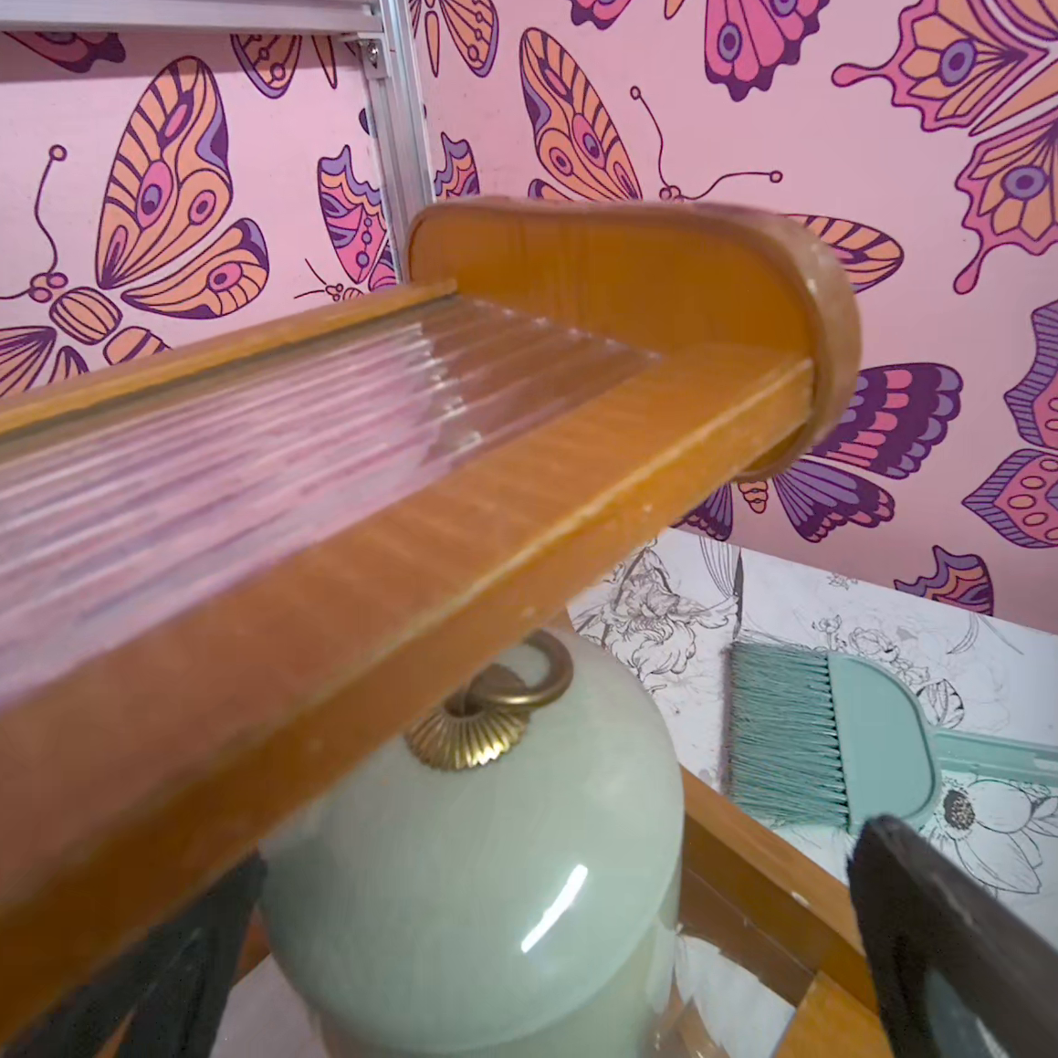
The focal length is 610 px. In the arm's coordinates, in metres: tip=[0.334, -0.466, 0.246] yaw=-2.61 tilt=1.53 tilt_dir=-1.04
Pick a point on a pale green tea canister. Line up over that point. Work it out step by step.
Pale green tea canister: pixel (470, 911)
Spot straight below the gripper: (559, 846)
Gap right in the picture ~ -0.013 m
Gap up in the picture ~ -0.008 m
Picture right, in the arm's axes = (cos(yaw), sin(yaw)) = (cos(-2.61), sin(-2.61)) = (-0.862, -0.507)
Picture up, in the arm's axes = (-sin(yaw), cos(yaw)) = (0.507, -0.862)
Move = gap right * picture right + gap up * picture up = -0.013 * (-0.862, -0.507) + (-0.008) * (0.507, -0.862) = (0.007, 0.013) m
New position = tip + move = (0.334, -0.466) + (0.007, 0.013) = (0.341, -0.453) m
Distance to move = sqrt(0.007**2 + 0.013**2) = 0.015 m
Lined up before the move (within 0.02 m)? 0.015 < 0.02, so yes
